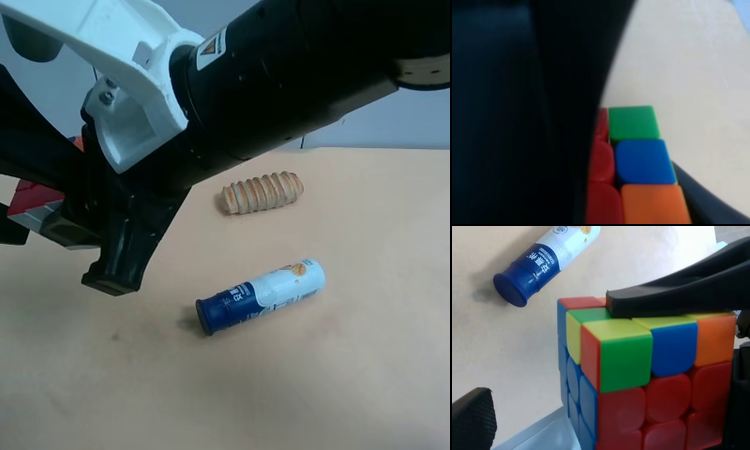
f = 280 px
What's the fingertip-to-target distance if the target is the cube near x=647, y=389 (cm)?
2.2 centimetres, roughly.
